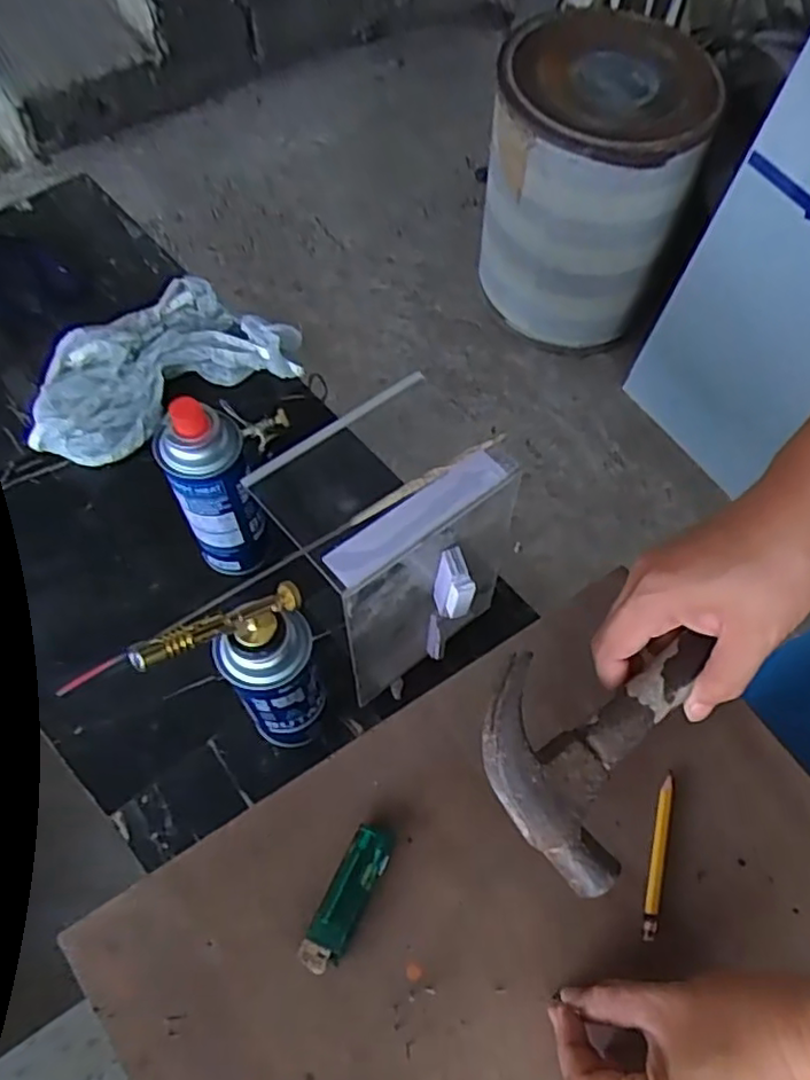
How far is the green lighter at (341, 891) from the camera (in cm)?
41.5
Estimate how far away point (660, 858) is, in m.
0.44
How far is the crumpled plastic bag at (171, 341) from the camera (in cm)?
76.8
